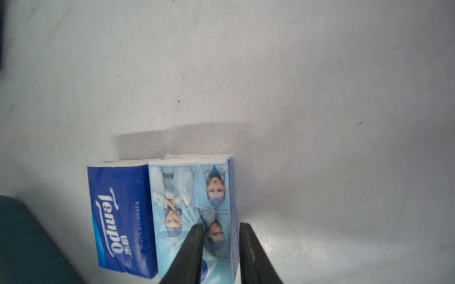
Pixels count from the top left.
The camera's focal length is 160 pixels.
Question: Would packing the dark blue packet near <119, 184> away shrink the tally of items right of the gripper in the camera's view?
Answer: No

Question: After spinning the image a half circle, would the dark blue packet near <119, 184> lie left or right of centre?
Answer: Right

